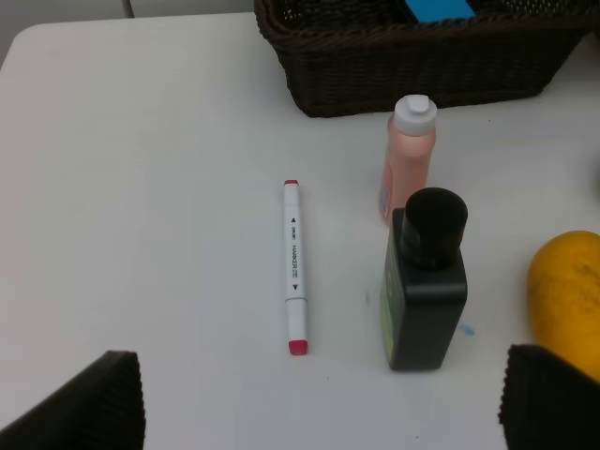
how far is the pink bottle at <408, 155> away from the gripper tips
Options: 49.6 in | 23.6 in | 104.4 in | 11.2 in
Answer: 11.2 in
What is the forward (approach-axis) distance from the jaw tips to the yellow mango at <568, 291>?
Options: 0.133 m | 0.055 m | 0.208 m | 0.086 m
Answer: 0.208 m
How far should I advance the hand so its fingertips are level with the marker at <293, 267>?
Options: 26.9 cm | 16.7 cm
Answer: 26.9 cm
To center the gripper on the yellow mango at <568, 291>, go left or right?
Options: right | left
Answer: right
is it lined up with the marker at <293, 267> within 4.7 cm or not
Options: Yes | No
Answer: No
